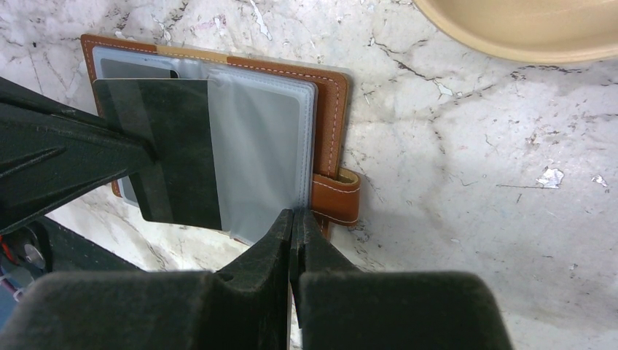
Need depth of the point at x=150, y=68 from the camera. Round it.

Around 6 in.

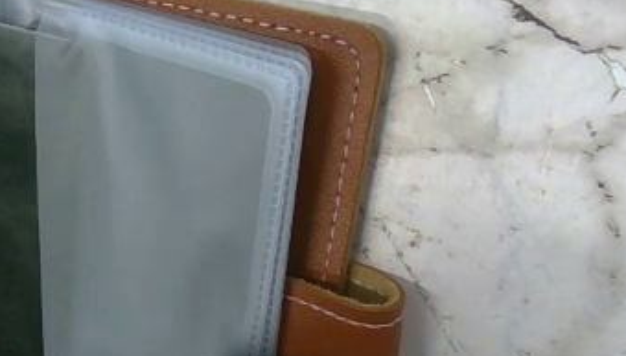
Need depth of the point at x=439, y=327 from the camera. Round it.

Around 6 in.

